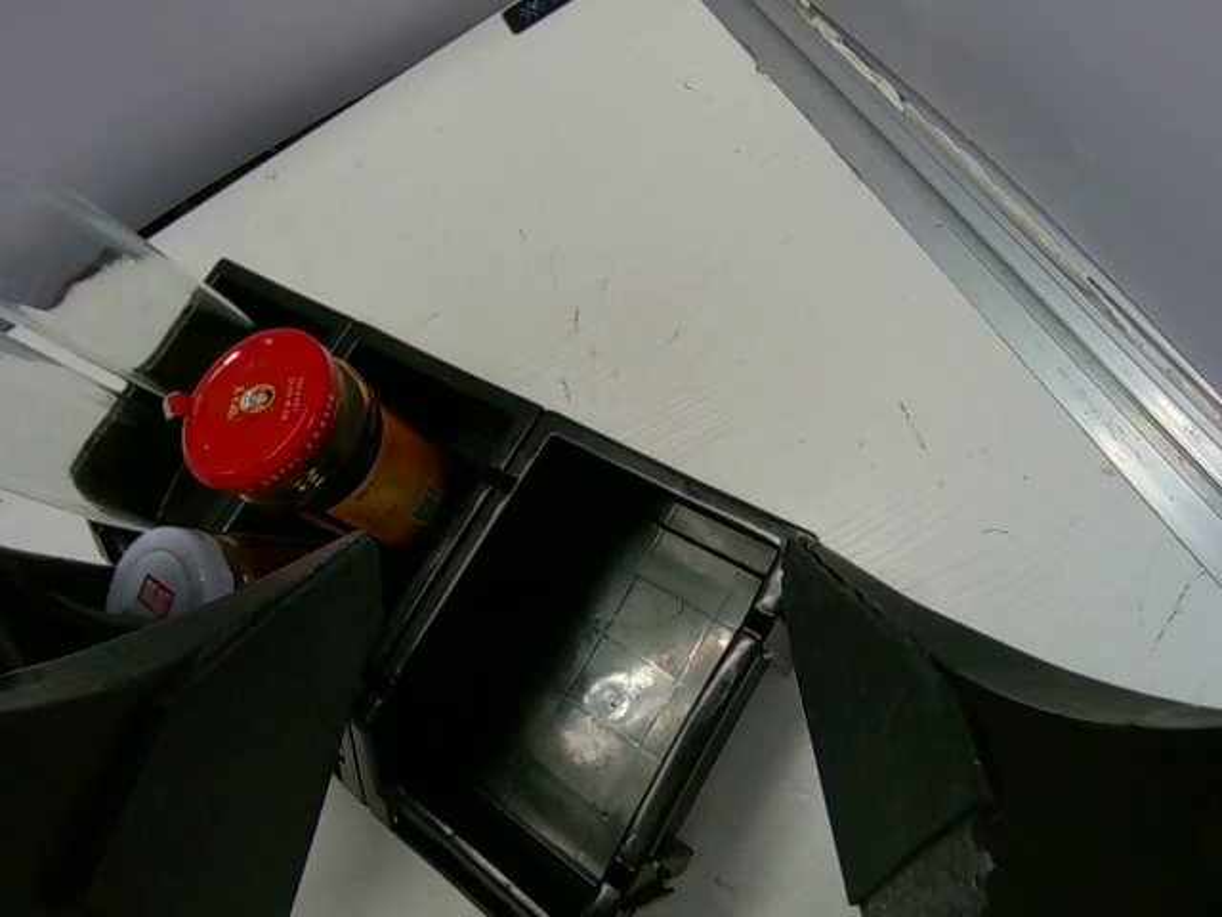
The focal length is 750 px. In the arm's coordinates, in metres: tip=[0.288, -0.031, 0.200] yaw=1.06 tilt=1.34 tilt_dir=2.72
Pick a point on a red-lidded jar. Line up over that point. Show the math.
Red-lidded jar: at (287, 430)
Going straight down, the gripper lands at: (710, 657)
Gap right in the picture ≈ -0.132 m
Gap up in the picture ≈ 0.074 m
Picture right, in the arm's axes = (cos(yaw), sin(yaw)) = (cos(1.06), sin(1.06)) = (0.489, 0.872)
Picture up, in the arm's axes = (-sin(yaw), cos(yaw)) = (-0.872, 0.489)
Move = gap right × picture right + gap up × picture up = -0.132 × (0.489, 0.872) + 0.074 × (-0.872, 0.489) = (-0.129, -0.079) m
Target = tip + move = (0.288, -0.031) + (-0.129, -0.079) = (0.159, -0.110) m
Length of the move = √((-0.129)² + (-0.079)²) = 0.151 m
Lined up before moving (within 0.02 m)? 0.151 ≥ 0.02, so no
